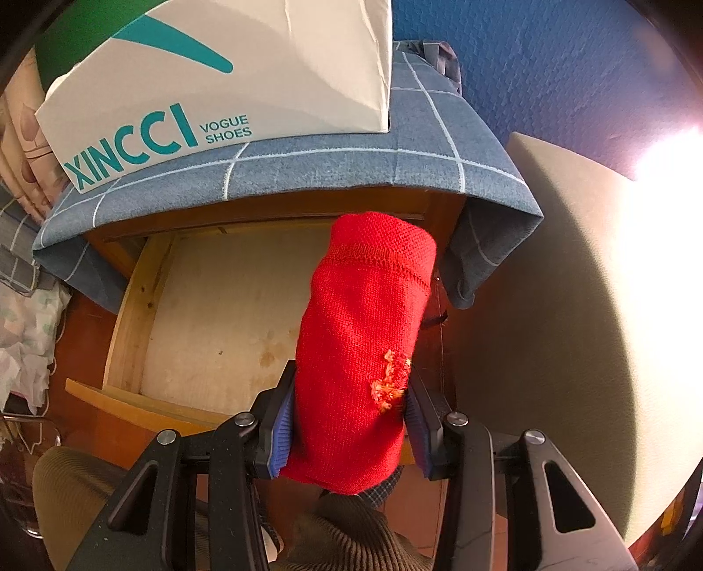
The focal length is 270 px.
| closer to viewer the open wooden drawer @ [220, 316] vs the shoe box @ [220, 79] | the shoe box |
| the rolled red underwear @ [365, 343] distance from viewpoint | 9.2 cm |
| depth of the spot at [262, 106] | 11.6 cm |
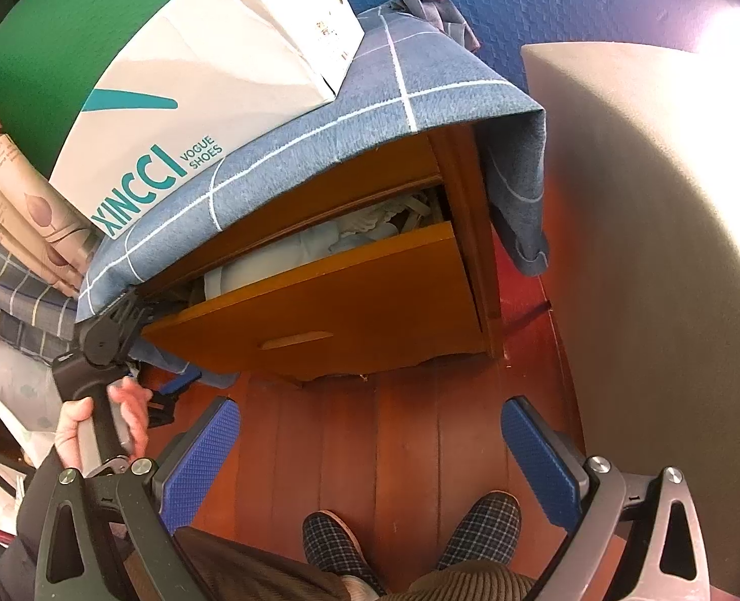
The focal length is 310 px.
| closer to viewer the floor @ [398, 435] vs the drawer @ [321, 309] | the drawer |
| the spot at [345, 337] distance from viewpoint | 31.7 cm |
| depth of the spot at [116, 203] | 19.3 cm |
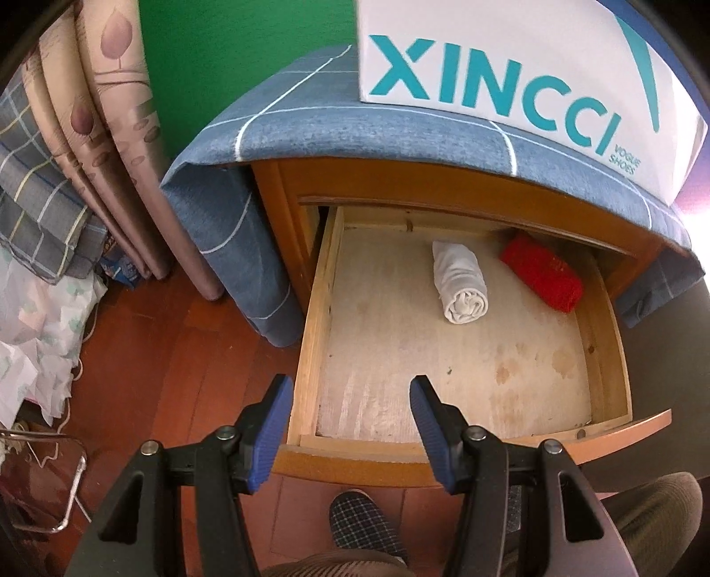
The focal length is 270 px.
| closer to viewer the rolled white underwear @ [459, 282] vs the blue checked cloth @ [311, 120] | the blue checked cloth |
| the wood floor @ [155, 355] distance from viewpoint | 54.1 cm |
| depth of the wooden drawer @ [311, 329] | 21.9 cm |
